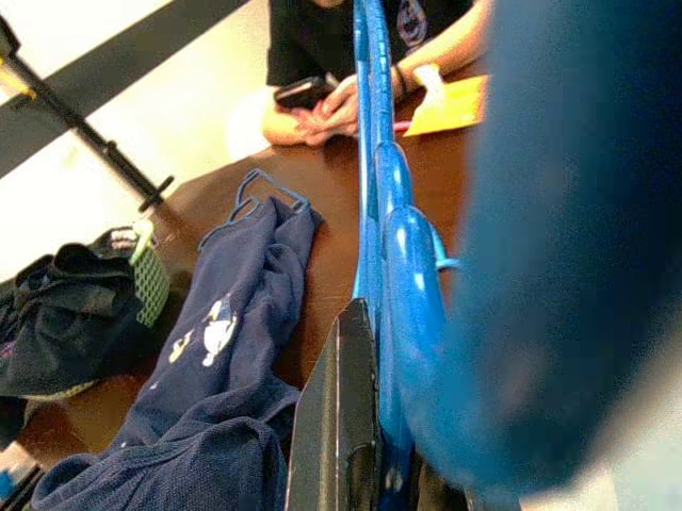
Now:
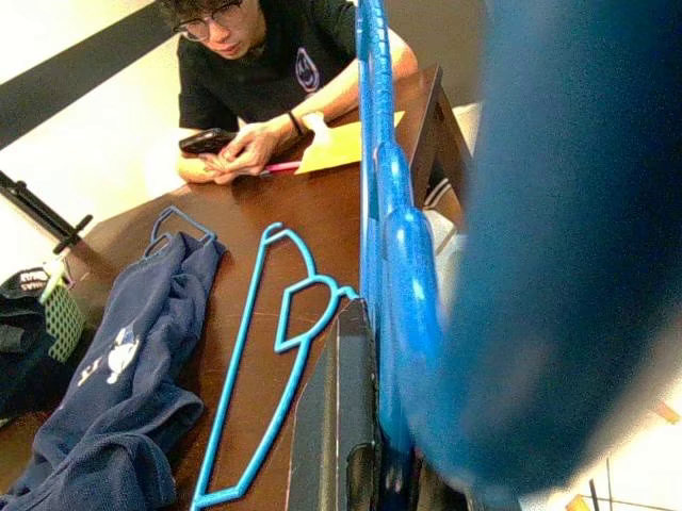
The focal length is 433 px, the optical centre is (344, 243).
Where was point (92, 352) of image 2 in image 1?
[182, 323]
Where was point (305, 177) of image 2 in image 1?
[415, 140]
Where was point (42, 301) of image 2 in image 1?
[132, 263]
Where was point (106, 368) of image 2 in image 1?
[202, 348]
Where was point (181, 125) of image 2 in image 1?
[268, 82]
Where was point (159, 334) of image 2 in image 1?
[259, 314]
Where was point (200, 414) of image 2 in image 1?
hidden
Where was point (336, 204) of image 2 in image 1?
[461, 173]
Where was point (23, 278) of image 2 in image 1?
[114, 236]
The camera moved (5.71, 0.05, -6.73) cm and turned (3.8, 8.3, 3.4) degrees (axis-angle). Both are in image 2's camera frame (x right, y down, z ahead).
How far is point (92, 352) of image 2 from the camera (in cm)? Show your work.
Match in image 1: (182, 323)
Lens distortion: small
With the camera's turn undone = (182, 323) rotated by (-3.8, -8.3, -3.4) degrees = (109, 372)
Shift in y = 372 - 352 = 20 px
Pixels from centre = 372 - 243 = 129 px
Depth = (focal length · move down - pixels from centre · move ahead) / shift = (433 · 0.05 - 129 · (-6.73)) / 20 = (21.65 - (-868.17)) / 20 = 889.82 / 20 = 44.5 cm
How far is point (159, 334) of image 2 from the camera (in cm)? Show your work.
Match in image 1: (259, 314)
Lens distortion: small
With the camera's turn undone = (259, 314) rotated by (-3.8, -8.3, -3.4) degrees = (195, 355)
Shift in x = 195 - 159 = 36 px
Pixels from centre = 195 - 344 = -149 px
Depth = (focal length · move right - pixels from centre · move ahead) / shift = (433 · 5.71 - (-149) · (-6.73)) / 36 = (2472.43 - 1002.77) / 36 = 1469.66 / 36 = 40.8 cm
